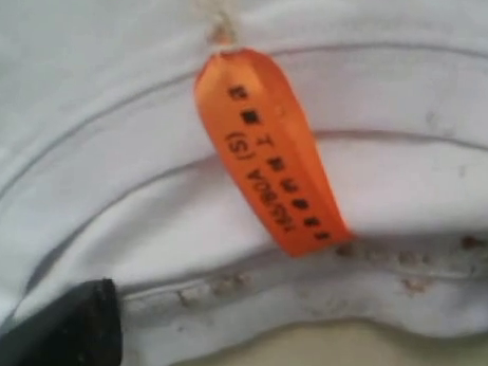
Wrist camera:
The collar, relative to the gripper: left side or right side?
A: right
B: left
=> A
what correction lines the end effector up with the glossy orange neck tag? horizontal and vertical
A: left by 8 millimeters, down by 40 millimeters
B: left by 8 millimeters, up by 40 millimeters
=> B
In the wrist-mounted camera's picture, how far above or below the tool's aim does the collar appear?
A: down by 49 millimeters
B: up by 49 millimeters
=> B
